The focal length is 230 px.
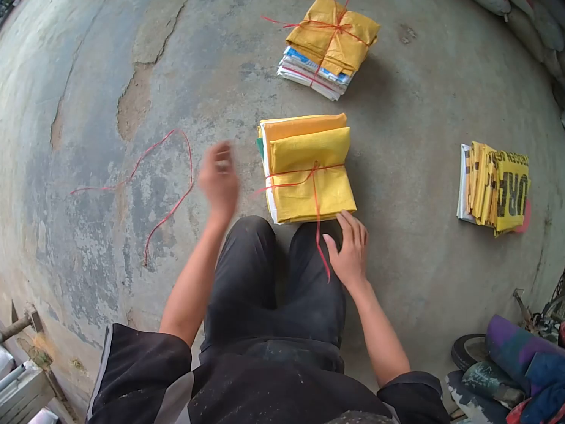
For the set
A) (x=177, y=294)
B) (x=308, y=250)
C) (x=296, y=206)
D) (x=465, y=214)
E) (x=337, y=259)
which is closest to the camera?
(x=177, y=294)

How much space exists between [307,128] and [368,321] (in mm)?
457

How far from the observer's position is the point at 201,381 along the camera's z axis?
238mm

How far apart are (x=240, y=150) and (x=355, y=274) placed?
1.729ft

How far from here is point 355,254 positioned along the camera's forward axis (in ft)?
1.612

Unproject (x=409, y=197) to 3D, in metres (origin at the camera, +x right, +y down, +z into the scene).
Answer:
(0.465, -0.051, 0.761)

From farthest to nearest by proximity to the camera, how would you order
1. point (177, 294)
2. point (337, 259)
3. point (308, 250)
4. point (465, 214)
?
point (465, 214) > point (308, 250) > point (337, 259) > point (177, 294)

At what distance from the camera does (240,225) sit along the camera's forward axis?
0.663 metres

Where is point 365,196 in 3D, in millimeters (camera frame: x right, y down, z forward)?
(283, -54, 763)

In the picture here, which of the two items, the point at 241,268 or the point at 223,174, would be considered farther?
the point at 241,268

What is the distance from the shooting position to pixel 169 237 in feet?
2.558

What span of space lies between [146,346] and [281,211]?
417 millimetres

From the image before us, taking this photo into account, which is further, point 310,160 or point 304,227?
point 304,227

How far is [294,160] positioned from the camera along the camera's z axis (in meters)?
0.549

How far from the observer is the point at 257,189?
758 mm

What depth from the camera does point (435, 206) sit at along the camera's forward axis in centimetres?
77.0

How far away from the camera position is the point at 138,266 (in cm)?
79.9

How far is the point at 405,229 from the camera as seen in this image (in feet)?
2.549

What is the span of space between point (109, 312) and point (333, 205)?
1.128m

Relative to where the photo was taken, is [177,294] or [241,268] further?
[241,268]

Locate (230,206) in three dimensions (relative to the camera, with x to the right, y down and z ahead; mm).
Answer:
(-99, -11, 439)

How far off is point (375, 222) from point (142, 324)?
108.4 centimetres

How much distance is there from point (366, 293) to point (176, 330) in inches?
15.70
